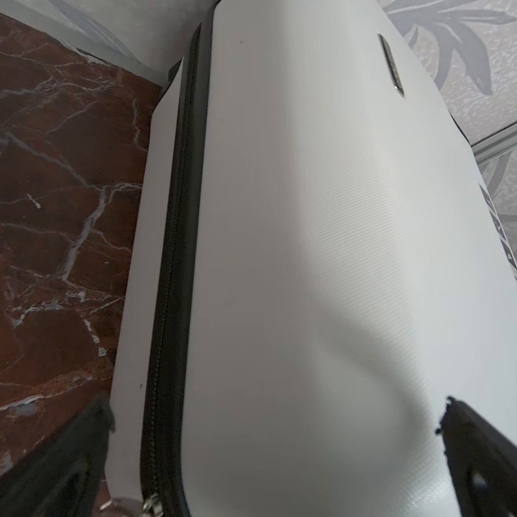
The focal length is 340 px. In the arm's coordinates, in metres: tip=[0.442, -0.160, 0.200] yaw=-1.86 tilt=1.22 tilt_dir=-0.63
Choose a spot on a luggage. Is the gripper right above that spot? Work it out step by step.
Luggage: at (329, 302)
Going straight down, the gripper lands at: (163, 442)
Error right in the picture ≈ 0.017 m
Error up in the picture ≈ 0.035 m
Picture right, in the arm's axes = (cos(yaw), sin(yaw)) = (cos(-1.86), sin(-1.86)) = (-0.285, -0.958)
Picture up, in the arm's axes = (-sin(yaw), cos(yaw)) = (0.958, -0.285)
Move = error right * picture right + error up * picture up = 0.017 * (-0.285, -0.958) + 0.035 * (0.958, -0.285) = (0.029, -0.026) m
New position = tip + move = (0.442, -0.160) + (0.029, -0.026) = (0.471, -0.186) m
Distance to move = sqrt(0.029^2 + (-0.026)^2) = 0.039 m
Lined up (within 0.02 m)? 0.039 >= 0.02, so no
